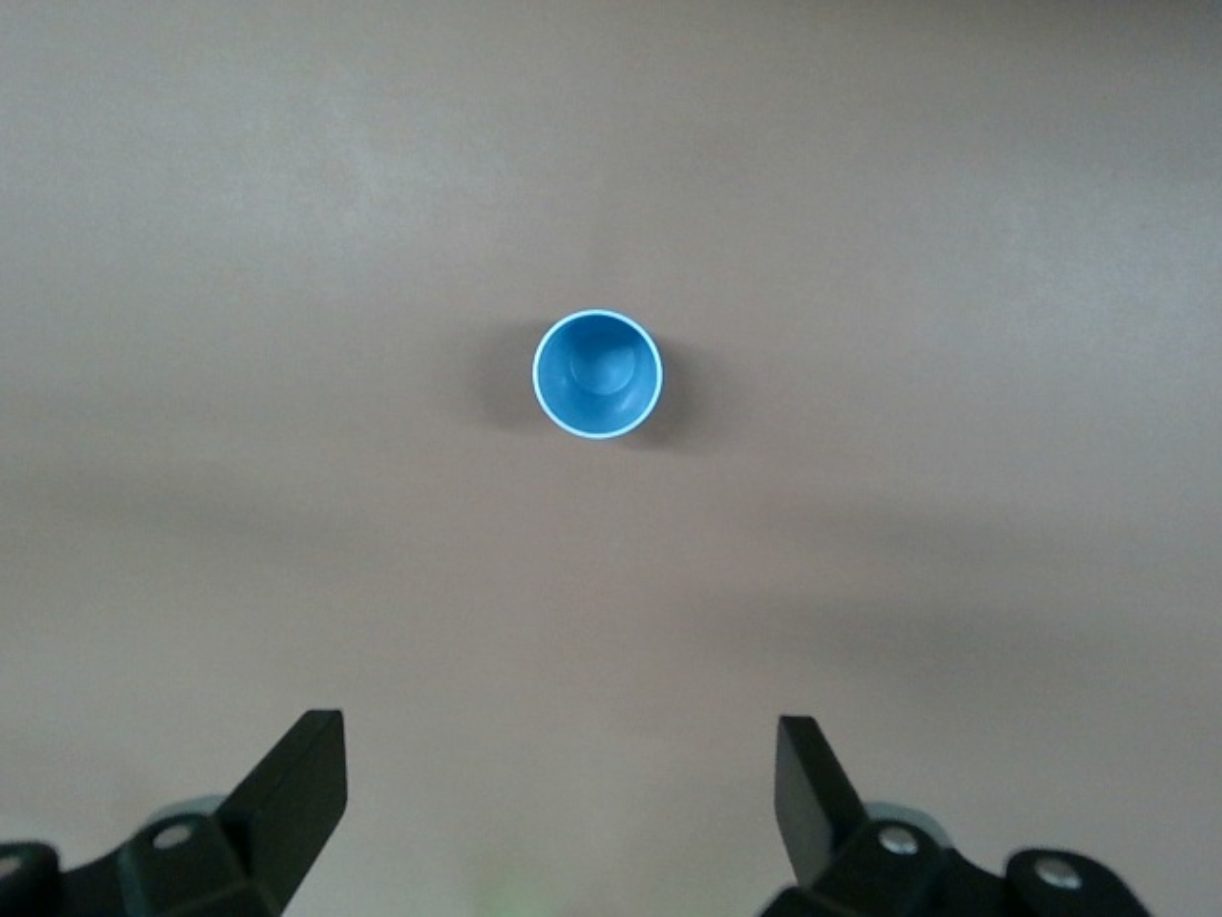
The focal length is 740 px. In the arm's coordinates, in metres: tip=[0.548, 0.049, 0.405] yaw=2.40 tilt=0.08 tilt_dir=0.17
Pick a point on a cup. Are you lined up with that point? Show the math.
Cup: pixel (596, 375)
Where the gripper would land: (622, 445)
Offset right in the image ~ -0.018 m
Offset up in the image ~ 0.052 m
Image right, in the arm's axes = (cos(yaw), sin(yaw)) = (cos(2.40), sin(2.40)) = (-0.737, 0.675)
Image up, in the arm's axes = (-sin(yaw), cos(yaw)) = (-0.675, -0.737)
Move = offset right * image right + offset up * image up = -0.018 * (-0.737, 0.675) + 0.052 * (-0.675, -0.737) = (-0.022, -0.050) m
Goal = tip + move = (0.548, 0.049) + (-0.022, -0.050) = (0.526, -0.001) m
Length of the move = sqrt((-0.022)**2 + (-0.050)**2) = 0.055 m
Lined up (within 0.02 m)? 0.055 >= 0.02, so no
